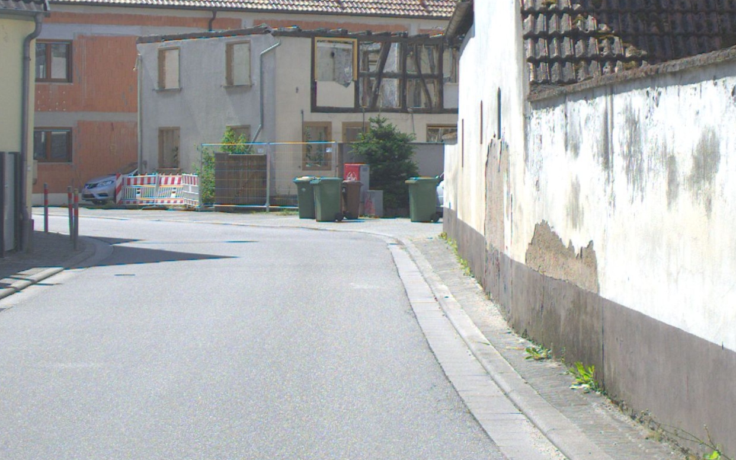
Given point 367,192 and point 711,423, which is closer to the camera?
point 711,423

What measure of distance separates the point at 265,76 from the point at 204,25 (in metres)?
8.64

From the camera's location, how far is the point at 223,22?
237 feet

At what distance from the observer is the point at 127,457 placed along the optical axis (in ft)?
35.0

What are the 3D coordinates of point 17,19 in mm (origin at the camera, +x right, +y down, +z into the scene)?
(-5628, -3361, 32479)

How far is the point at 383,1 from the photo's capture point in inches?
2964

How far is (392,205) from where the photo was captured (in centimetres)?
5249

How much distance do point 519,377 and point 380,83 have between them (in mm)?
50514

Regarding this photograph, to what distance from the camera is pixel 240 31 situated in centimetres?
6235

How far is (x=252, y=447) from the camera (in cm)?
1089

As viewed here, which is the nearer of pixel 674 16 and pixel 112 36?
pixel 674 16

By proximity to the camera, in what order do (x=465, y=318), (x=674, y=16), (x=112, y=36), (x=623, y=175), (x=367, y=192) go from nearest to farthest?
(x=623, y=175), (x=674, y=16), (x=465, y=318), (x=367, y=192), (x=112, y=36)

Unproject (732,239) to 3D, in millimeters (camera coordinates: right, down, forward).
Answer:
(1665, 44, 9317)

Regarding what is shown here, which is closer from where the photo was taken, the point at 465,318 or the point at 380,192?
the point at 465,318

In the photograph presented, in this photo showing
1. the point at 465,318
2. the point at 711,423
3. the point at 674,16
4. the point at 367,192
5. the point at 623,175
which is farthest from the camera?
the point at 367,192

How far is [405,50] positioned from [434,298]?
40.8 metres

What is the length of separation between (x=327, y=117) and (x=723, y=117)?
51.4 metres

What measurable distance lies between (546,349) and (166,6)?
56.9 metres

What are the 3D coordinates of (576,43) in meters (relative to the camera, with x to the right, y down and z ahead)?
(1.67, -1.48, 16.25)

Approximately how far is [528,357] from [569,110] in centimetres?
195

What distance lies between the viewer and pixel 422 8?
75683 mm

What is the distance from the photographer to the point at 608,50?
16184 millimetres

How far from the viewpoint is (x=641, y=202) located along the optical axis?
11.7 meters
